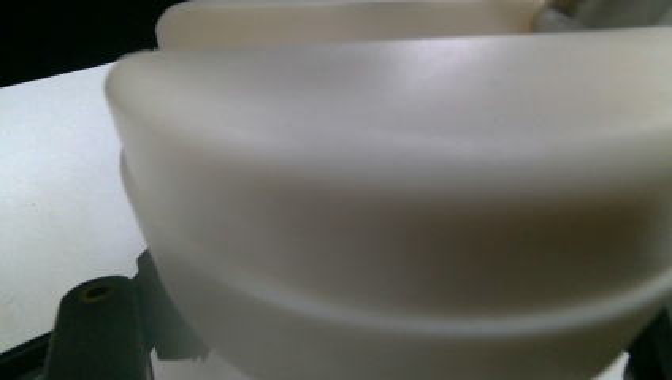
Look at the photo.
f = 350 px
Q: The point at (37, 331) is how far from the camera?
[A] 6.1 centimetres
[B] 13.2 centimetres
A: [B] 13.2 centimetres
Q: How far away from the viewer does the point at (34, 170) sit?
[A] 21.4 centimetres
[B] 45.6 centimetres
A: [A] 21.4 centimetres
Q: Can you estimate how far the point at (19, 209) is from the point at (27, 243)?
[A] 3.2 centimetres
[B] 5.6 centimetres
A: [A] 3.2 centimetres
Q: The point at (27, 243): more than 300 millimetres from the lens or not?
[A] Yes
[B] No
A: [B] No
